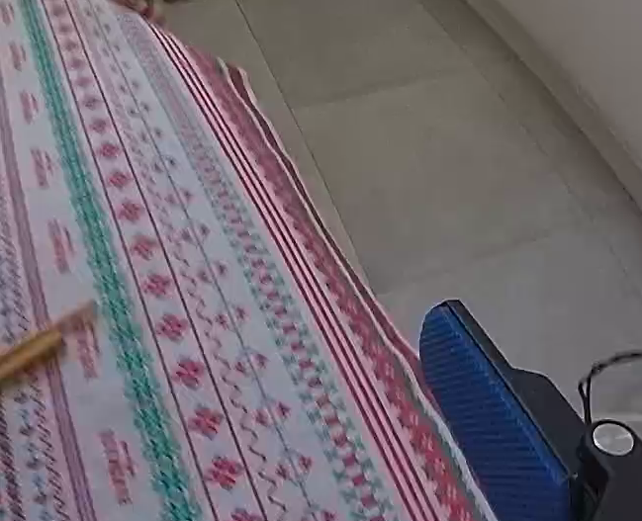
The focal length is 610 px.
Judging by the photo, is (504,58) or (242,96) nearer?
(242,96)

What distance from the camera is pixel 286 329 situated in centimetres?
32.2

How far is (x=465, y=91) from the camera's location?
824 mm

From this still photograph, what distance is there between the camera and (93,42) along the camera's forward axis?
465 millimetres

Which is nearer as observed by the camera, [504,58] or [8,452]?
[8,452]

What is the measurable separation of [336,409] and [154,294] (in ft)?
0.392

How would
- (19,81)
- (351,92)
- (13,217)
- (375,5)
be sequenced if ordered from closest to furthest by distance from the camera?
(13,217) → (19,81) → (351,92) → (375,5)

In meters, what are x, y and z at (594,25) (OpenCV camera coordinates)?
(0.337, -0.253, 0.633)

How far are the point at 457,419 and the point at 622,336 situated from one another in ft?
1.992

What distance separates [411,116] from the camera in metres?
0.792

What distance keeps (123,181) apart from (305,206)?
0.119m

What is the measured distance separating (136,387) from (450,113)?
0.625 metres

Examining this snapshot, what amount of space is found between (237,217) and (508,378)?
0.935ft

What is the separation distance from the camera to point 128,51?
456 mm

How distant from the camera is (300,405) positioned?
11.79 inches

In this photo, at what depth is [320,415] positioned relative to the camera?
0.972 feet

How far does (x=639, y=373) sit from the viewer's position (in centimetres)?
59.2

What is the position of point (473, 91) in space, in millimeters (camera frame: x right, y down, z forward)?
(223, -227, 825)

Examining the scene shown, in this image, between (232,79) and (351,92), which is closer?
(232,79)

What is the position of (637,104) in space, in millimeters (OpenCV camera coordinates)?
(368, -153, 610)

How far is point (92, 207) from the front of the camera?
1.193 feet

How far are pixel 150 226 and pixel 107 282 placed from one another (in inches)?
1.76

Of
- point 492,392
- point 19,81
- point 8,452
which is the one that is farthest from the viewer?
point 19,81
